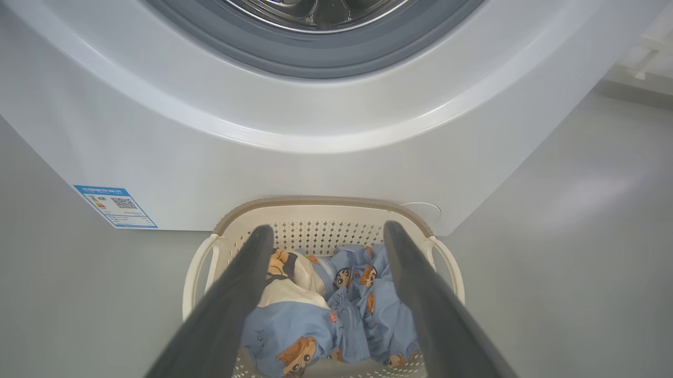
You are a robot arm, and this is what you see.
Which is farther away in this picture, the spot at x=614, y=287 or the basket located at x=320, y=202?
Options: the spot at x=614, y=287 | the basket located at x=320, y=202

the spot at x=614, y=287

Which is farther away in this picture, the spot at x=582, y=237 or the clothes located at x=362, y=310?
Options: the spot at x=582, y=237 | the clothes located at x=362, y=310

the spot at x=582, y=237

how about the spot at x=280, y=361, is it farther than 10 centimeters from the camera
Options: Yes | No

Yes

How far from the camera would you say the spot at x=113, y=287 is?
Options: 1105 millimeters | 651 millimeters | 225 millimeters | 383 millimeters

383 millimeters

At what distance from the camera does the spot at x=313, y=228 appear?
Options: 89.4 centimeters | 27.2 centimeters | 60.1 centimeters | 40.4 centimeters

40.4 centimeters

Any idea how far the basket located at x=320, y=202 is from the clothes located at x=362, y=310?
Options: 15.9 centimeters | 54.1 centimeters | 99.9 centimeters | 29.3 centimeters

15.9 centimeters

